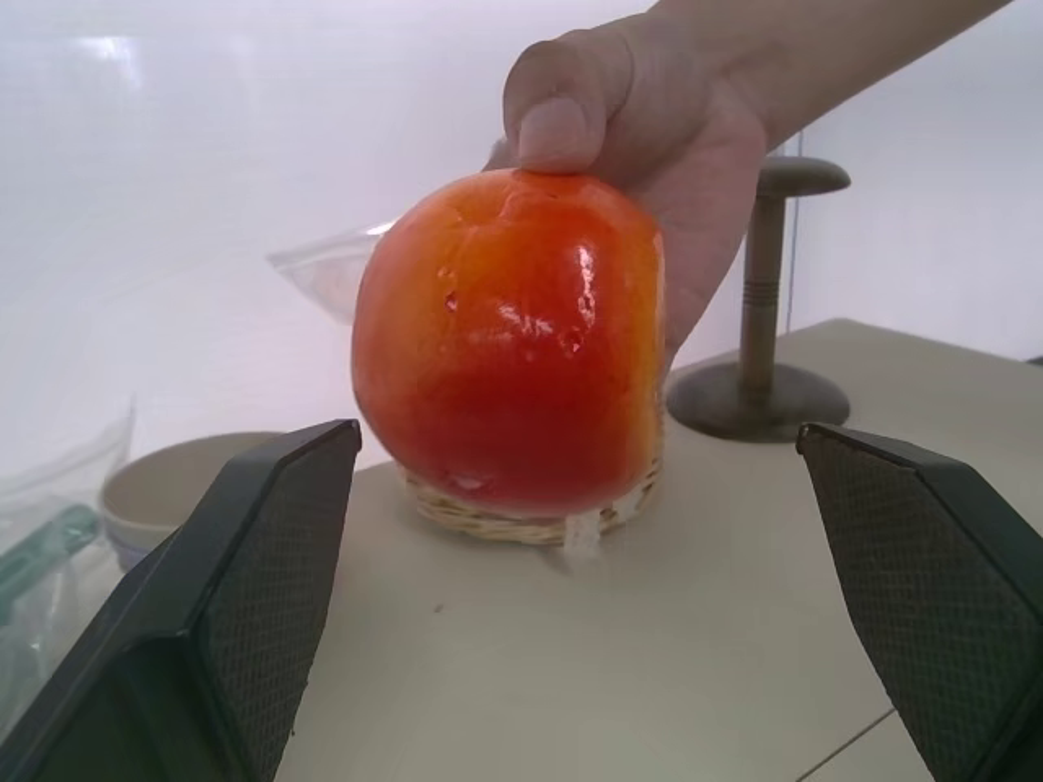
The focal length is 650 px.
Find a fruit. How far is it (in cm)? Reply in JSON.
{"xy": [507, 341], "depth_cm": 10.0}
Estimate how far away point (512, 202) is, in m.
0.110
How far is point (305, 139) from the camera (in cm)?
53.2
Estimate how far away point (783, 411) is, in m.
0.578
